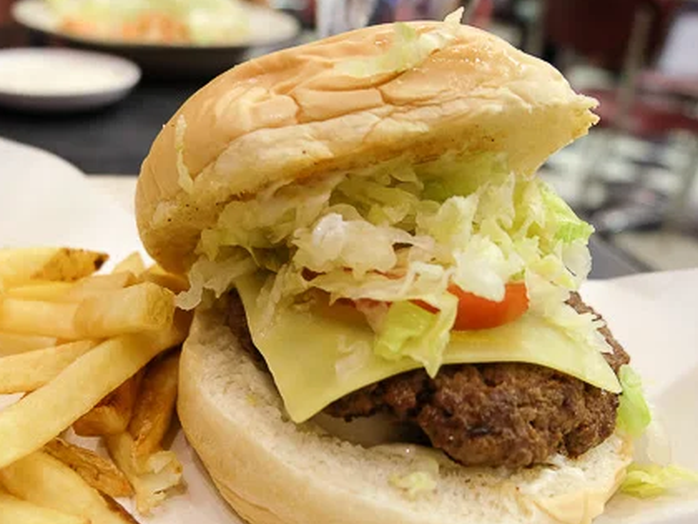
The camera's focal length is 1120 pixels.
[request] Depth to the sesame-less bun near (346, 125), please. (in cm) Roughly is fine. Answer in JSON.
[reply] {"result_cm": 25}
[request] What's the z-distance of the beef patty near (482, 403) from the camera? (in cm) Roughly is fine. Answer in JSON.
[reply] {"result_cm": 26}
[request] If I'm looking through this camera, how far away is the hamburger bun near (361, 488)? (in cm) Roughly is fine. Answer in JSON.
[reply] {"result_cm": 26}
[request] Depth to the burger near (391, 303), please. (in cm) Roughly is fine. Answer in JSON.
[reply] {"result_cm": 26}
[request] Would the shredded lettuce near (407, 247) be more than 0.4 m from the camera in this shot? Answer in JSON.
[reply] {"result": false}
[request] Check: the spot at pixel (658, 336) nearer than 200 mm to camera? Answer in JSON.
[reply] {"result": false}
